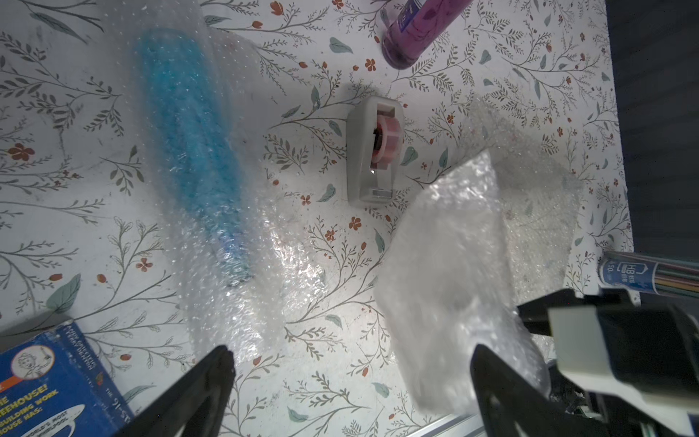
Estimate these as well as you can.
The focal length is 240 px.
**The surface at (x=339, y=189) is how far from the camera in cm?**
30.5cm or so.

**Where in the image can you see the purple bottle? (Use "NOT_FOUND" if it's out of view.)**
(x=412, y=34)

